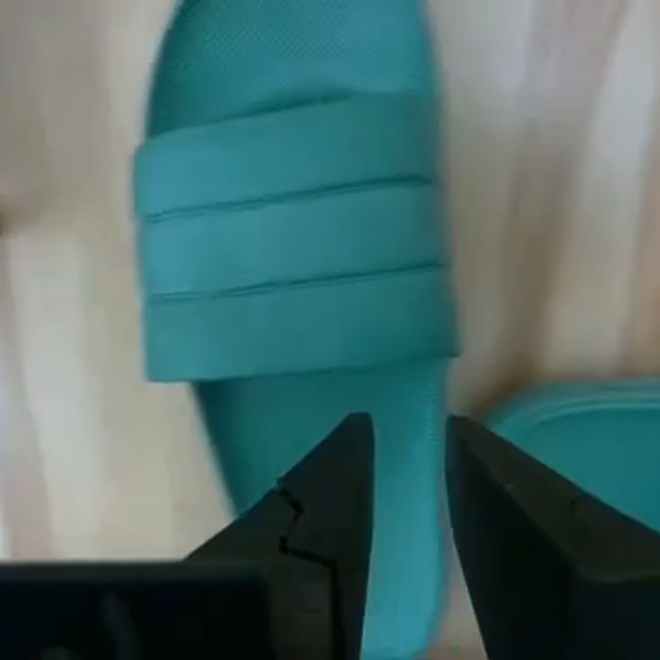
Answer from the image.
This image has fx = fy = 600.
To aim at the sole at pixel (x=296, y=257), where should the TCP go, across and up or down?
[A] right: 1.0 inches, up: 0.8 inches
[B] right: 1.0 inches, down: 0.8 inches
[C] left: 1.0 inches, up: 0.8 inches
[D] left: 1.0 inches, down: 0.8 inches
C
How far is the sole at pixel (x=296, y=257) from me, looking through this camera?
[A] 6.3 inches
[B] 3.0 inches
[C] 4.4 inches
A
